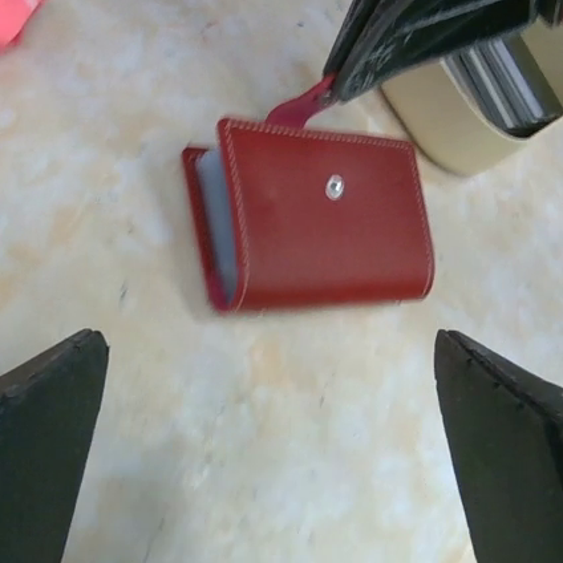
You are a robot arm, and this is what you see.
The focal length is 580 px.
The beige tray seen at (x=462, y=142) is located 212 millimeters from the end effector's fingertips.
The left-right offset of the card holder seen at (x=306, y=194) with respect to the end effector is 15 millimeters right.
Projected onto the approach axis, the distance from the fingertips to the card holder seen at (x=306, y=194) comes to 87 millimeters.
